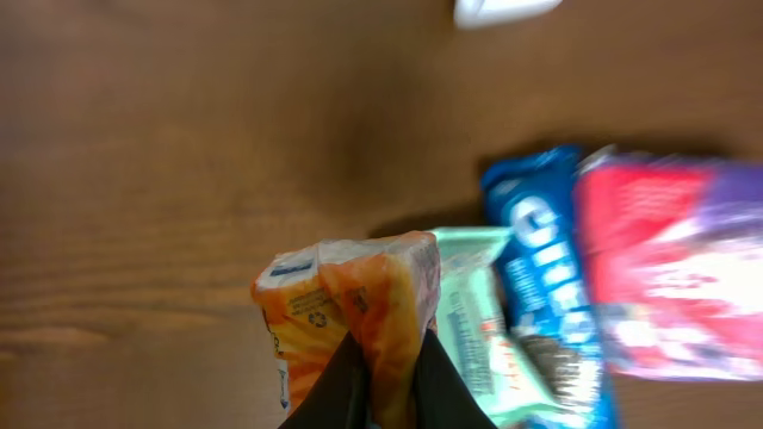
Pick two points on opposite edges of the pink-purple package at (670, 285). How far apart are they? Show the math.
True size ≈ 12.2 cm
Edges: (670, 159), (670, 379)
Apparent size = 379 − 159 = 220 px
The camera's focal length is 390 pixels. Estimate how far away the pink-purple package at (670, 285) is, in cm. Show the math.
Distance from the camera = focal length × true size ÷ apparent size = 390 × 12.2 ÷ 220 = 21.6 cm
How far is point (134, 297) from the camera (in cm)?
26.2
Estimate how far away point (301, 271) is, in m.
0.088
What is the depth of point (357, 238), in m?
0.269
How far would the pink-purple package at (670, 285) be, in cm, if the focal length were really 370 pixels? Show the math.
Distance from the camera = focal length × true size ÷ apparent size = 370 × 12.2 ÷ 220 = 20.5 cm
